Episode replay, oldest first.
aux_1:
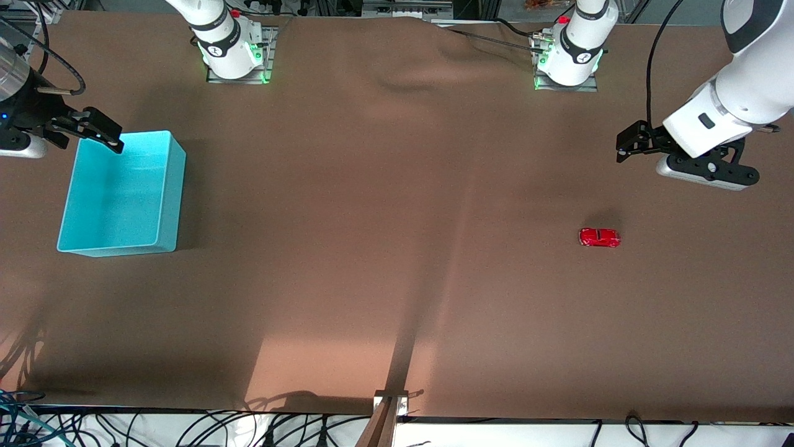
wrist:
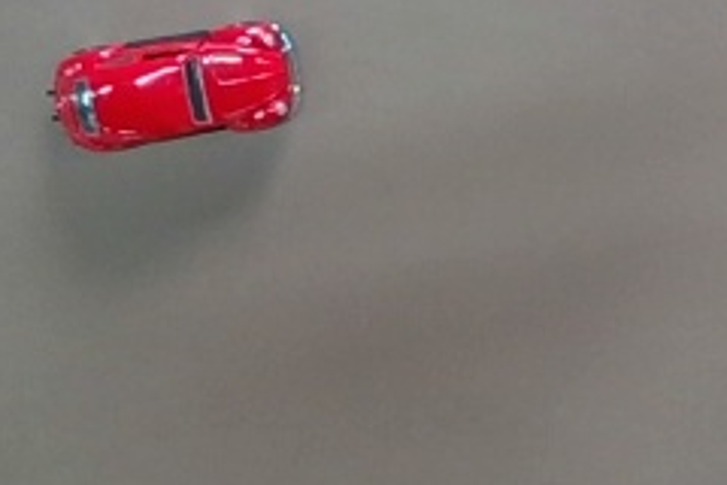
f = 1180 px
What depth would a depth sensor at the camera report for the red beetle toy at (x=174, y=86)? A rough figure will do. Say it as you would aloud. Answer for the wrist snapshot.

fifty-one centimetres

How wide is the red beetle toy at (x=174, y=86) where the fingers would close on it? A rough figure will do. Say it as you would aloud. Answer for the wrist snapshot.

four centimetres

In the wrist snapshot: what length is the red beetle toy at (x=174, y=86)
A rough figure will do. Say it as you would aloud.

eleven centimetres

